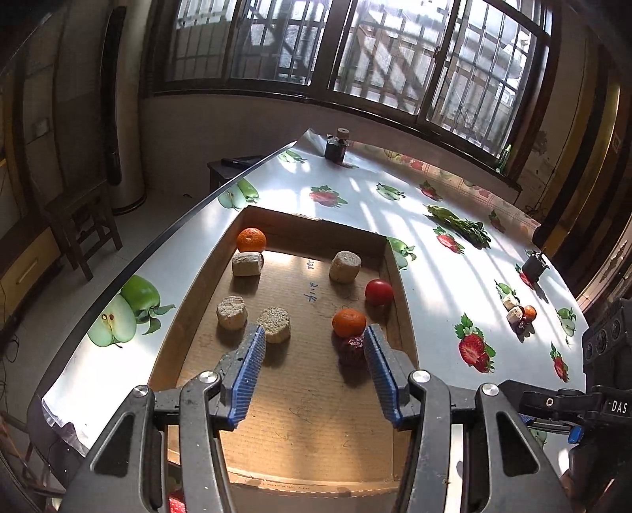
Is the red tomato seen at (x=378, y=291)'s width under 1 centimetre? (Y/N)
N
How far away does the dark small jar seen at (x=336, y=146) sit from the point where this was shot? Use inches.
approximately 23.4 inches
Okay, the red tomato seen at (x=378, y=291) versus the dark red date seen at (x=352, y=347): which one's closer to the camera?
the dark red date
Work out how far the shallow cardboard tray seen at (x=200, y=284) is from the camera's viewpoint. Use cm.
approximately 21.1 centimetres
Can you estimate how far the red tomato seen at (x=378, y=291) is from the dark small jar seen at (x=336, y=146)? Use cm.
approximately 48.4 centimetres
